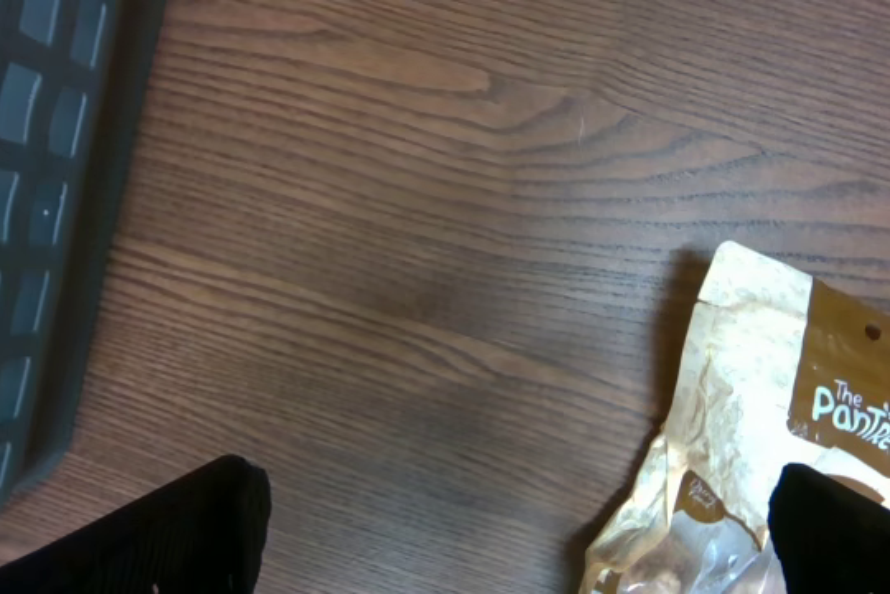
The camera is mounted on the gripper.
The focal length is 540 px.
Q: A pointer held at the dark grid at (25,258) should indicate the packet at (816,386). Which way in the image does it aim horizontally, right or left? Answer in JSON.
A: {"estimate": "right"}
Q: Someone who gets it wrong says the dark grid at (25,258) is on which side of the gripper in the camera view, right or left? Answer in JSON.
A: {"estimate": "right"}
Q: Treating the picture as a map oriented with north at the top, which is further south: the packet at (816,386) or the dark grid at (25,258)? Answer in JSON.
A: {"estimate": "the packet"}
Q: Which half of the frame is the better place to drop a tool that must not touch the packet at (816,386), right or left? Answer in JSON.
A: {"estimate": "left"}
